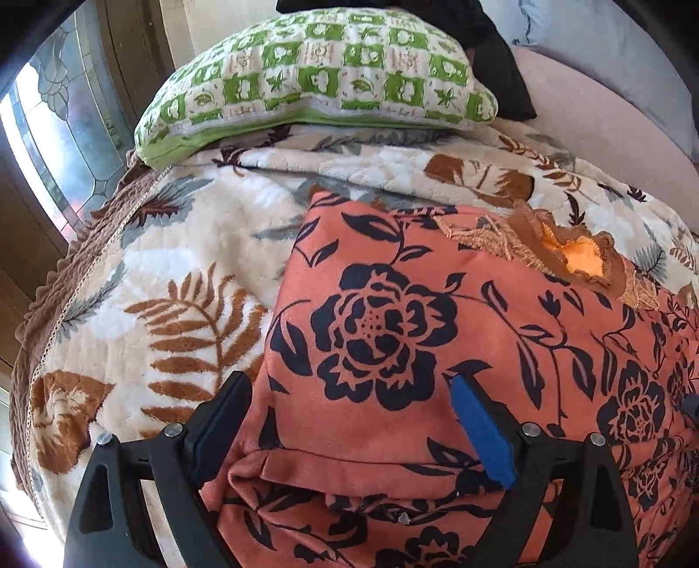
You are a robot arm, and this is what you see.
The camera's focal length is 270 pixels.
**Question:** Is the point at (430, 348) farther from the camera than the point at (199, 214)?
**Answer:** No

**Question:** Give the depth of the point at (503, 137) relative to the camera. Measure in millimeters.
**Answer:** Approximately 300 mm

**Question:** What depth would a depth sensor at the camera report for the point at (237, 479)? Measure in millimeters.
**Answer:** Approximately 91 mm

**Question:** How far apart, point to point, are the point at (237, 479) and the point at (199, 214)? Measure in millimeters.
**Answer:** Approximately 247 mm

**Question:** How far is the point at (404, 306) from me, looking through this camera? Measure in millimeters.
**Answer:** Approximately 130 mm

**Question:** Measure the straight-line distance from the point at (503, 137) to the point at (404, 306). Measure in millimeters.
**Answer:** Approximately 367 mm

